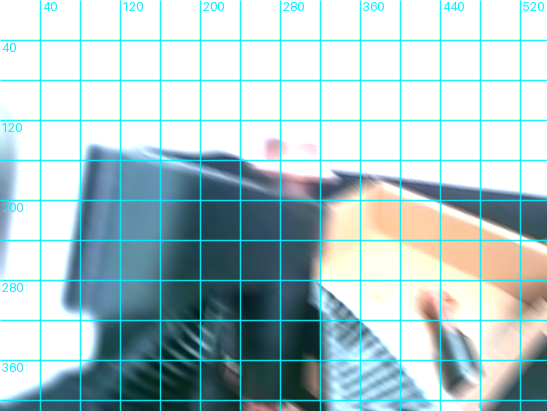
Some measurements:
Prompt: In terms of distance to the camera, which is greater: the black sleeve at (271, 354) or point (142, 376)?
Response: The black sleeve at (271, 354), it's more distant.

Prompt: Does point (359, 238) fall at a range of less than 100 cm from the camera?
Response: Yes

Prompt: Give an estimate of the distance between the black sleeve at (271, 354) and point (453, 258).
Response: I get 27.1 cm.

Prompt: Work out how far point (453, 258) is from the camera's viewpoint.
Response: That's 36.0 cm.

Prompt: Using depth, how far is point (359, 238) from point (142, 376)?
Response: About 32.3 cm apart.

